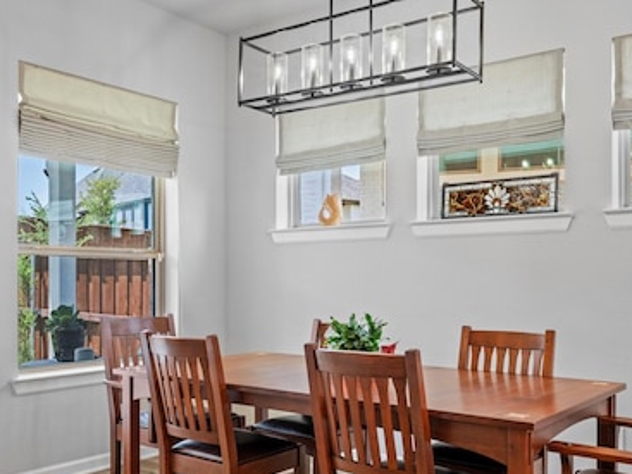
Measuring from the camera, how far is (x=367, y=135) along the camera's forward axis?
15.1 ft

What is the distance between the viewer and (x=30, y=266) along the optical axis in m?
4.09

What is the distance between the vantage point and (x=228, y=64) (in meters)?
5.38

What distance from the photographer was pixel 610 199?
3681mm

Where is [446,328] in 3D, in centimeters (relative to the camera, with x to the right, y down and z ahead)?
(78, 55, 418)

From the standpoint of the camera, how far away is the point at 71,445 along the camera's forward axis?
4179mm

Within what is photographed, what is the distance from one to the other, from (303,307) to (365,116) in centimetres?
134

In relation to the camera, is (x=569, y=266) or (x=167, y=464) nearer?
(x=167, y=464)

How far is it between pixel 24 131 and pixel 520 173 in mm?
2821

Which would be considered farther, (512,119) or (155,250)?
(155,250)

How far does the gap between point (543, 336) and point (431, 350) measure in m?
1.22

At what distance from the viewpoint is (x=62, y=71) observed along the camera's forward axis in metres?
4.24

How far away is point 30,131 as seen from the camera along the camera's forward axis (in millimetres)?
4033

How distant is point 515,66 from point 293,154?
1.62 meters

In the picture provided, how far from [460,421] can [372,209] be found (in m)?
2.55

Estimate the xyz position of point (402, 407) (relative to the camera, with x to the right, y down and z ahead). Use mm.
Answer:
(272, 539, 2204)

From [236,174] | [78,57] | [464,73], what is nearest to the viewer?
[464,73]

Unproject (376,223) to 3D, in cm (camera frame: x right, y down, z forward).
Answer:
(38, -8, 449)

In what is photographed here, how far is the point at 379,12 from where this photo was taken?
15.1 feet

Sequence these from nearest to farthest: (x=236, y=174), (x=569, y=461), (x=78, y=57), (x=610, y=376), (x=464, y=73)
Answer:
(x=569, y=461) < (x=464, y=73) < (x=610, y=376) < (x=78, y=57) < (x=236, y=174)

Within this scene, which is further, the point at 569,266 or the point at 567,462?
the point at 569,266

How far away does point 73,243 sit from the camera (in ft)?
14.2

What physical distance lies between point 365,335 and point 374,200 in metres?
1.83
